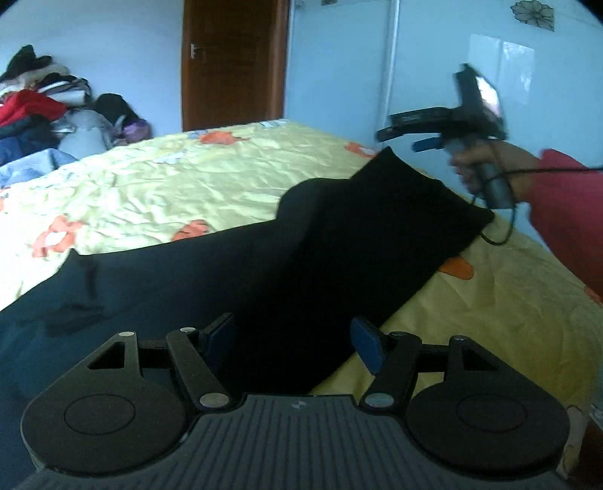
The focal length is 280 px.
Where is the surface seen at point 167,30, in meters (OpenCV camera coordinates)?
(-1.071, -1.813, 1.555)

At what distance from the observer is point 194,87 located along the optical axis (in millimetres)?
1958

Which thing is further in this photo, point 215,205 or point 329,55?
point 329,55

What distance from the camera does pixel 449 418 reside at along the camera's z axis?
4.8 cm

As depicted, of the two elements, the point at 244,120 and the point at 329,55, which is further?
the point at 244,120

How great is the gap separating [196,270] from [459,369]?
0.21m

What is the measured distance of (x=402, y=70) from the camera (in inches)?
28.72

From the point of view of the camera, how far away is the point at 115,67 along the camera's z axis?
4.897ft

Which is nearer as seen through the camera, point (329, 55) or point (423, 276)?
point (423, 276)

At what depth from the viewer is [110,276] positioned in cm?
21.0

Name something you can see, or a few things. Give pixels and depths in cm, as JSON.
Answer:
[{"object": "brown door", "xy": [229, 63], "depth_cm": 199.2}, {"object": "yellow flowered bed sheet", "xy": [169, 196], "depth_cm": 35.1}]

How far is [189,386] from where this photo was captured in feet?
0.21

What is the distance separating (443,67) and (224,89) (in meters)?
2.06

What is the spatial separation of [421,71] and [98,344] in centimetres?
96.4

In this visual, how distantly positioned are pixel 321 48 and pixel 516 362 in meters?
1.33

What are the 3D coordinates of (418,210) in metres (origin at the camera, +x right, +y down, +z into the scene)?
(0.153, -0.054, 0.332)

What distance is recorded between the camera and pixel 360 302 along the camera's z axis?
0.21 m

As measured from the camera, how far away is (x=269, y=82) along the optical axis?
7.377 ft
